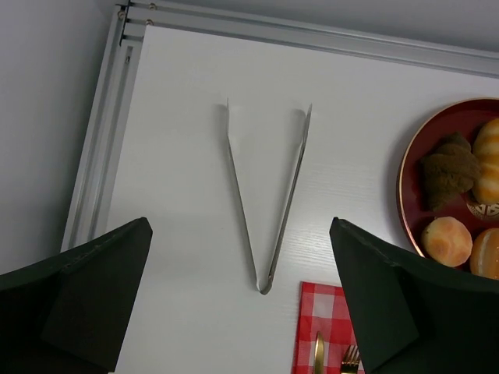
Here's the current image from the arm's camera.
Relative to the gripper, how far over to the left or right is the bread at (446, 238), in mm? Right by 268 millimeters
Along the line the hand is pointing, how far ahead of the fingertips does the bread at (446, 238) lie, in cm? 12.6 centimeters
